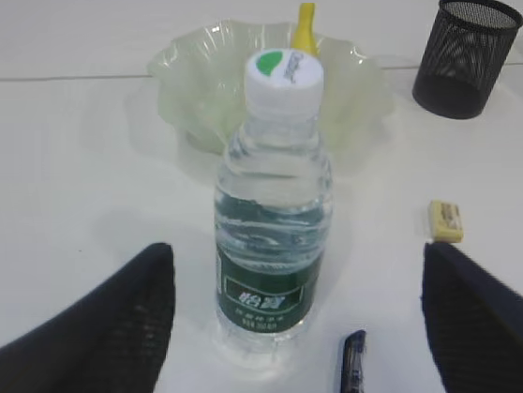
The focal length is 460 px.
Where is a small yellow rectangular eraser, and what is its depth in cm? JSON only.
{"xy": [446, 220], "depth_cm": 36.1}
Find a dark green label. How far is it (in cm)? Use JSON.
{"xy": [269, 292], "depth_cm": 23.2}
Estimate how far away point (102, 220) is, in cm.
34.1
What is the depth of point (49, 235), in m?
0.326
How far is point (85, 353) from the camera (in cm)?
7.3
